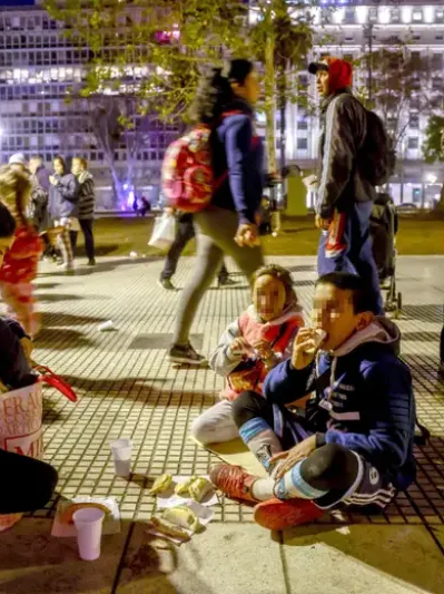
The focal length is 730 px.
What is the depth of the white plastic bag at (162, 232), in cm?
618.4
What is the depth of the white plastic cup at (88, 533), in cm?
260.2
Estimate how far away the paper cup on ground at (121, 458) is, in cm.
337.7
